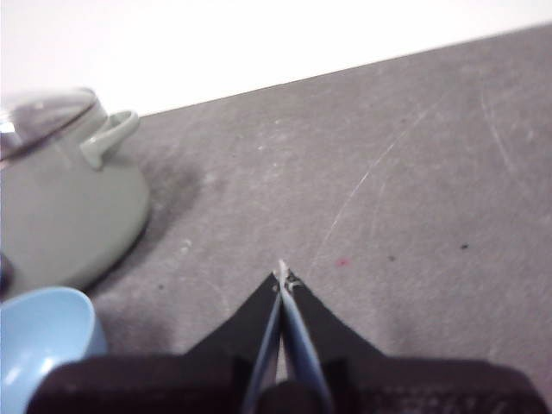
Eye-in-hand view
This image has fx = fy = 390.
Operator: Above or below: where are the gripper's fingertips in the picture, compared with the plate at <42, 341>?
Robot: above
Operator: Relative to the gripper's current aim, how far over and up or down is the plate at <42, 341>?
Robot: 17.3 cm left and 12.0 cm down
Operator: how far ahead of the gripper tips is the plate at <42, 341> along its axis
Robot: 11.2 cm
